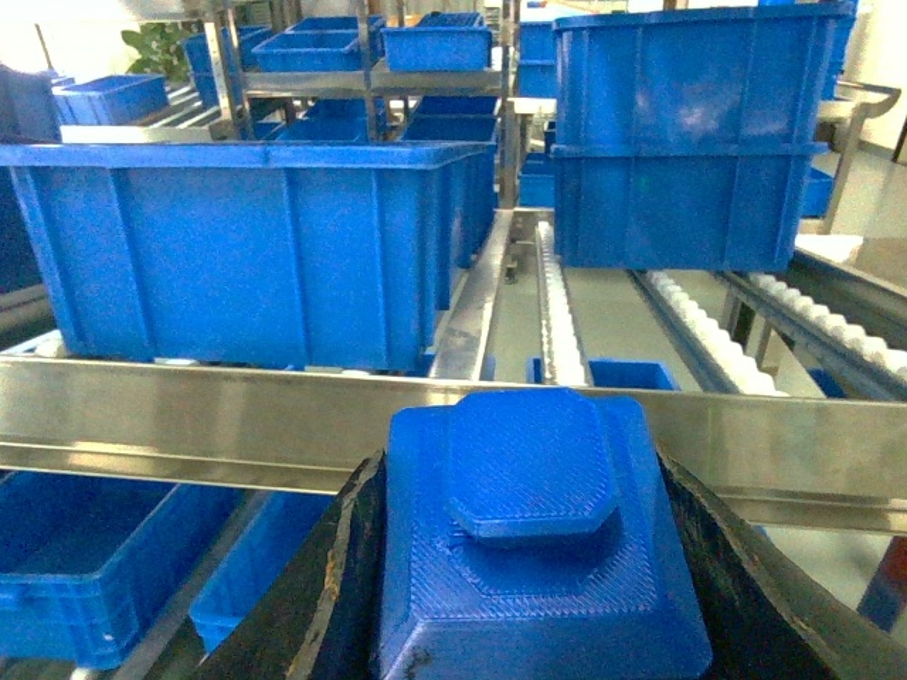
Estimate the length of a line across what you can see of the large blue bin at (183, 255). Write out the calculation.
Actual span ≈ 31.6 cm
Edge pixels: (38, 254), (436, 257)
Apparent span = √((436 − 38)² + (257 − 254)²) = 398 px
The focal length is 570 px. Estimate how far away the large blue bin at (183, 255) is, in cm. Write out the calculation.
Distance = focal length × actual span ÷ apparent span = 570 × 31.6 ÷ 398 = 45.3 cm
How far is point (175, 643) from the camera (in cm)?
81.9
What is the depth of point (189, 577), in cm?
92.9
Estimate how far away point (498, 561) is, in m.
0.070
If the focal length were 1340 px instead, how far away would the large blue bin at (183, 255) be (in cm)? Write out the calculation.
Distance = focal length × actual span ÷ apparent span = 1340 × 31.6 ÷ 398 = 106.4 cm
